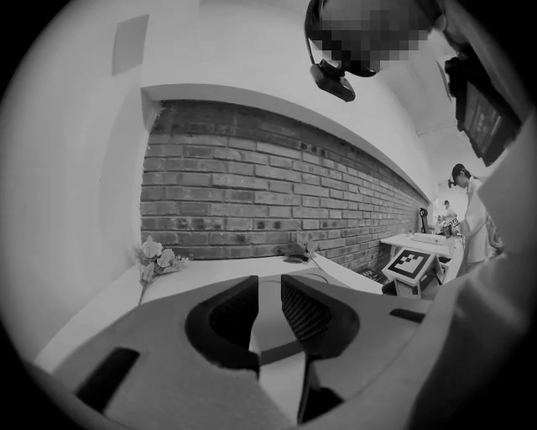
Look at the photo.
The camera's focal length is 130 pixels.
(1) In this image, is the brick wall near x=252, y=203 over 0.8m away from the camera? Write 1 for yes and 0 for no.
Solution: 0
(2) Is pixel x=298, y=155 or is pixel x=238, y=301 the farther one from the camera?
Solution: Pixel x=298, y=155 is the farther one.
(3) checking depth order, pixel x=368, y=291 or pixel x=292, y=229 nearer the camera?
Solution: It's pixel x=368, y=291.
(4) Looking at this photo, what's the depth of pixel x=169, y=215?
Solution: About 0.417m from the camera.
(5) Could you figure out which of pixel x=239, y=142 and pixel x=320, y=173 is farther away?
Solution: Pixel x=320, y=173, I'd say.
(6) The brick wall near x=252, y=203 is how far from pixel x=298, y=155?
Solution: 0.341m or so.
